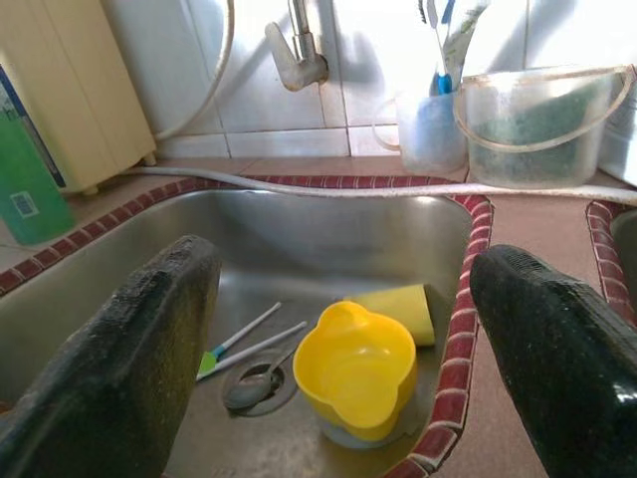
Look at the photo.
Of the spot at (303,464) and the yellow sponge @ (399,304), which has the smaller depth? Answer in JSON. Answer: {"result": "spot at (303,464)"}
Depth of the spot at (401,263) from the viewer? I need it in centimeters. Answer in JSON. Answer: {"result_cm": 44.3}
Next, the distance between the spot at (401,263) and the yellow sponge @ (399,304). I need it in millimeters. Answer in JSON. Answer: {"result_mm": 45}
